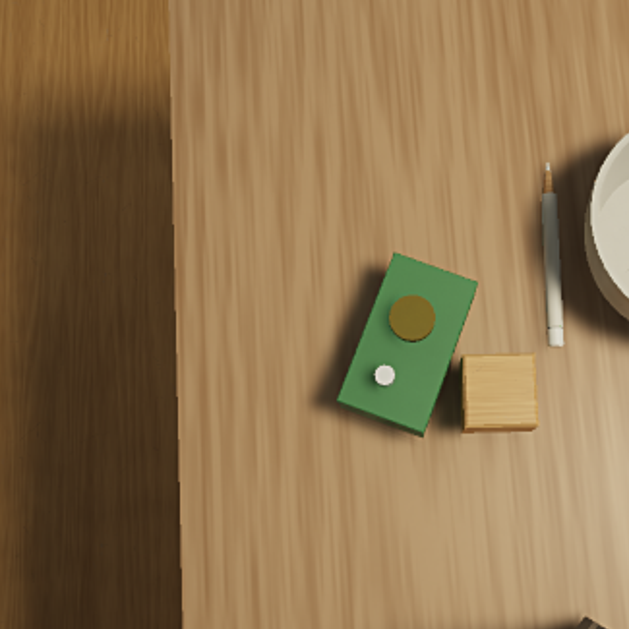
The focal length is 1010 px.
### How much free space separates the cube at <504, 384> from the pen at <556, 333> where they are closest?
0.5 inches

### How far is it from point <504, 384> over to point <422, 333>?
1.8 inches

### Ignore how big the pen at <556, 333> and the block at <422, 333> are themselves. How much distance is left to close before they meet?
1.4 inches

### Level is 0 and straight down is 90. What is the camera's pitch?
78°

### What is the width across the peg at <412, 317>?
0.8 inches

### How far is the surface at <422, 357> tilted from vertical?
90°

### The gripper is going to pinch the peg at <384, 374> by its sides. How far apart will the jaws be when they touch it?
0.4 inches

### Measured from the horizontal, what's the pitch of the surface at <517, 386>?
0°

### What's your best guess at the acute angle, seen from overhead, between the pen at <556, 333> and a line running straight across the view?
89°

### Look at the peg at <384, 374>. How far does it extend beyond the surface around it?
0.4 inches

